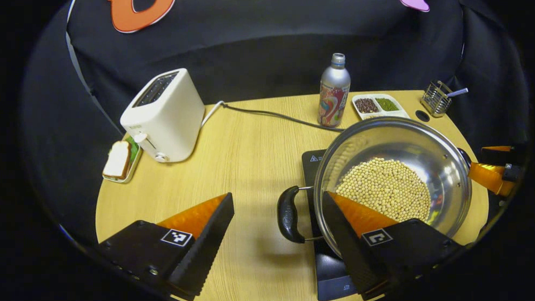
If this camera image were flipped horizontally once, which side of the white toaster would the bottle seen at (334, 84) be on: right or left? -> left
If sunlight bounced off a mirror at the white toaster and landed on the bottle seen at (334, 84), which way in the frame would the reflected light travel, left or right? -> right
